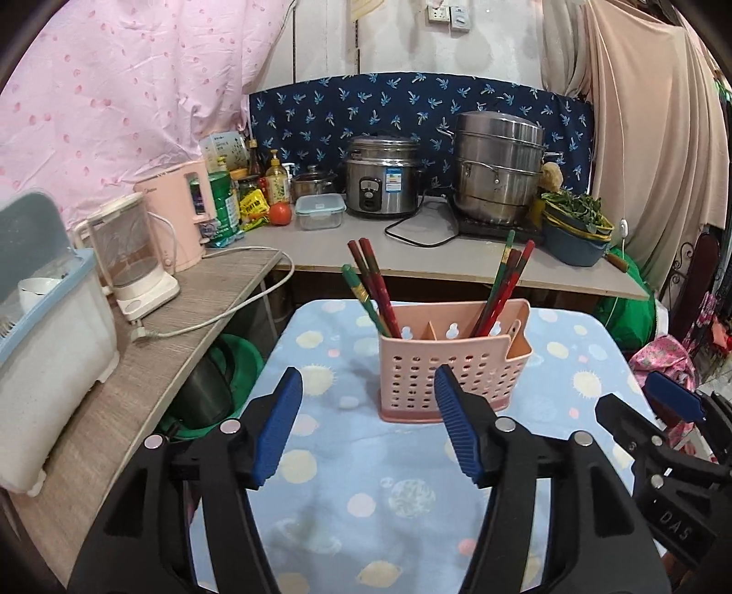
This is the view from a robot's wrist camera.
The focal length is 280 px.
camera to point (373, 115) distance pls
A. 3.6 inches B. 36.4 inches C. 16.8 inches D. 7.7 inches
B
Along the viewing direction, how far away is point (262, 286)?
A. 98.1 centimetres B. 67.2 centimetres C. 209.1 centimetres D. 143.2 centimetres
B
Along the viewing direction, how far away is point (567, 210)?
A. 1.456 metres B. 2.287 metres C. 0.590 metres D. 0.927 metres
C
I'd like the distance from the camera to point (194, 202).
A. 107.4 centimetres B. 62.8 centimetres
B
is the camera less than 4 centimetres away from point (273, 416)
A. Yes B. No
B
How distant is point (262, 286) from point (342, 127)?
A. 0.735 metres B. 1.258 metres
A
